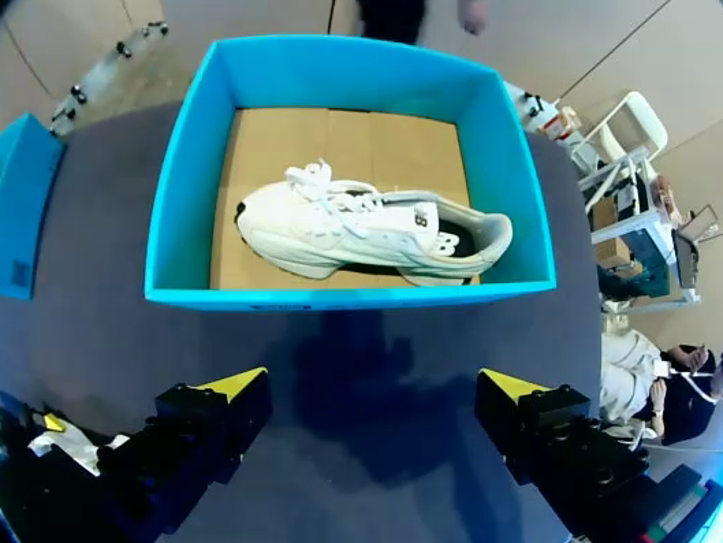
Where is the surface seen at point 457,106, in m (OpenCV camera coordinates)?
(0.146, -0.257, 0.376)

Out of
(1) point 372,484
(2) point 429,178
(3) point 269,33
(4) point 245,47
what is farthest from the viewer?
(3) point 269,33

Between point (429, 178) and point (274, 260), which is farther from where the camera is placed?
point (429, 178)

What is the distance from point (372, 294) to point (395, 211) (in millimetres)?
101

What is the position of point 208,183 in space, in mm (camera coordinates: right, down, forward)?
(-183, -103, 298)

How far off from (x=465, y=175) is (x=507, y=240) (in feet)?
0.628

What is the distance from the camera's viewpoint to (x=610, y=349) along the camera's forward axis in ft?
2.686

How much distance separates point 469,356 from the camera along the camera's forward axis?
1.184 ft

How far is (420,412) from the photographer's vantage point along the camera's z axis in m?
0.336

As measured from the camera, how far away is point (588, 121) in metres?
1.419

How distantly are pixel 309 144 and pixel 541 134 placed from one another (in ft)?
6.516

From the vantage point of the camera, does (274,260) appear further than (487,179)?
No

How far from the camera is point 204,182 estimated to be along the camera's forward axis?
28.5cm

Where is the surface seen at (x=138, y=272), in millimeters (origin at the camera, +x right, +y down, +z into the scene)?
(-299, 2, 301)

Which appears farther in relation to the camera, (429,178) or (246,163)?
(429,178)

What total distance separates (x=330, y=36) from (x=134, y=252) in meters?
0.372

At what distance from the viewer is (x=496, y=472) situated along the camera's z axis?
335mm

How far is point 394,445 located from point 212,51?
20.84 inches

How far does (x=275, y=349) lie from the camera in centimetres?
32.1

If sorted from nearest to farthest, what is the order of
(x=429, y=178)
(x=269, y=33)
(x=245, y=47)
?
(x=245, y=47)
(x=429, y=178)
(x=269, y=33)

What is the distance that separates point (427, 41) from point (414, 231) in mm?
1623

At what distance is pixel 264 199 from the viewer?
0.281 metres

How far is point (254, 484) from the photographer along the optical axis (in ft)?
0.918
